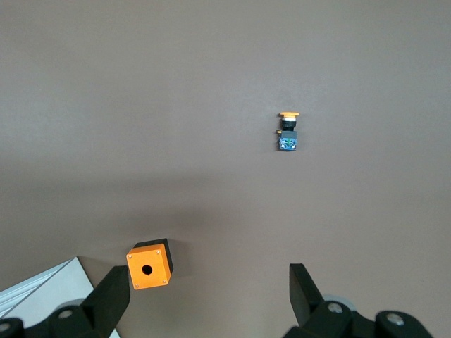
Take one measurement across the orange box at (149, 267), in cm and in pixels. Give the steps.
Physical span ≈ 8.5 cm
Opposite edges: (145, 245), (154, 287)
Span in the image = sqrt((154 - 145)^2 + (287 - 245)^2) = 43 px
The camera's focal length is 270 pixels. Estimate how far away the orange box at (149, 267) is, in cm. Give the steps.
Distance = focal length * physical span / span in the image = 270 * 8.5 / 43 = 53.4 cm
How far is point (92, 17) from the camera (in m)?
0.55
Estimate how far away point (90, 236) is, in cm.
60.5
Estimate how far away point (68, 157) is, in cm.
58.3
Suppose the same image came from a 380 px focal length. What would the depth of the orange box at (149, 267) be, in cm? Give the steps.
Distance = focal length * physical span / span in the image = 380 * 8.5 / 43 = 75.1 cm
